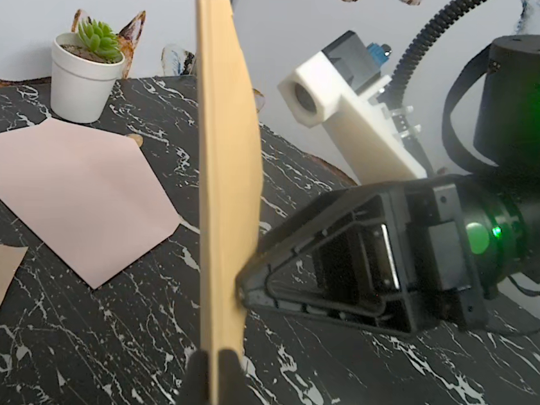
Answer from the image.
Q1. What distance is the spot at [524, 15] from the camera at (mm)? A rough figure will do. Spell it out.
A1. six hundred five millimetres

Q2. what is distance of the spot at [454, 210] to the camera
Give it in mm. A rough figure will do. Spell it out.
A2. one hundred ninety-six millimetres

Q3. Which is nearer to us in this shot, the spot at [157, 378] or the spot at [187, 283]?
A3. the spot at [157, 378]

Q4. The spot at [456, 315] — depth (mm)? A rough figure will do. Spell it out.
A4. two hundred one millimetres

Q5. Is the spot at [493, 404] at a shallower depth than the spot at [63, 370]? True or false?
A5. false

